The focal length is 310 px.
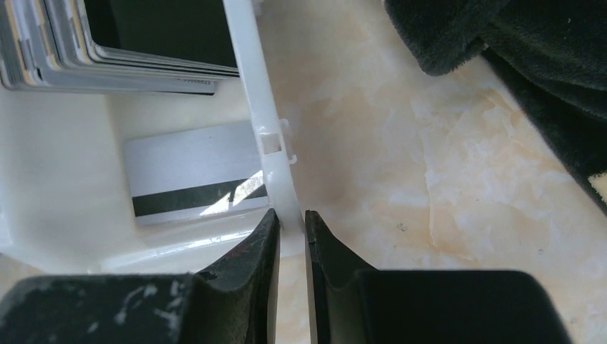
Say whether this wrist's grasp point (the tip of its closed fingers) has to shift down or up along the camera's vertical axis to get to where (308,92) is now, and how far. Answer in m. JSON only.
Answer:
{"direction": "up", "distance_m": 0.072}

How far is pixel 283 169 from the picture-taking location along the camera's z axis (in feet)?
0.420

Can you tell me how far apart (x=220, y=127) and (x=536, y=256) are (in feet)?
0.708

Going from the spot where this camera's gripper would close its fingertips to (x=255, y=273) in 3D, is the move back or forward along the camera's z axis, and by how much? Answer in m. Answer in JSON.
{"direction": "back", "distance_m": 0.072}

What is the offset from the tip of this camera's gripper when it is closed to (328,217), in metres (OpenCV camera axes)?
(0.019, 0.007, 0.047)

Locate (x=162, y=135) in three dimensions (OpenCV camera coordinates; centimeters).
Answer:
(-8.8, -2.4, 19.3)

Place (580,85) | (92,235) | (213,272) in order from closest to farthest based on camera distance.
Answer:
(213,272) < (580,85) < (92,235)

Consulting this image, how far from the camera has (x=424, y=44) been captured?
136mm

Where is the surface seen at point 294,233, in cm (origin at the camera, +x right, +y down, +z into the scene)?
(-0.4, 2.6, 13.8)

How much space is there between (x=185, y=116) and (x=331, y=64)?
9.7 cm

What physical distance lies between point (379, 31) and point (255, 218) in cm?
13.9

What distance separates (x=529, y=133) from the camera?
0.630 feet

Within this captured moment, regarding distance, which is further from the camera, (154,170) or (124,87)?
(154,170)

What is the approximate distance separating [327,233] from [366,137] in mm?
98

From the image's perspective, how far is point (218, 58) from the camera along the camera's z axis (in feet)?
0.511

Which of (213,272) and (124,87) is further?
(124,87)

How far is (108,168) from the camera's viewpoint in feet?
0.612

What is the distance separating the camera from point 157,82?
0.157m

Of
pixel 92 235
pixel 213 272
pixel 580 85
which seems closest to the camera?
pixel 213 272

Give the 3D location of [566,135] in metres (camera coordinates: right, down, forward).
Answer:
(0.154, -0.023, 0.179)

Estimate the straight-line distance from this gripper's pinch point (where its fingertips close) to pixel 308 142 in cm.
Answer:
6.1

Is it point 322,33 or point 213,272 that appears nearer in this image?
point 213,272

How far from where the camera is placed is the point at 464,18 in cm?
12.3

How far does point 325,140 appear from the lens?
0.638 feet

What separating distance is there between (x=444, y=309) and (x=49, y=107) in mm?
206

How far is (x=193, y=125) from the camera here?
192 millimetres

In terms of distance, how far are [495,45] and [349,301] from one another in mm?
155
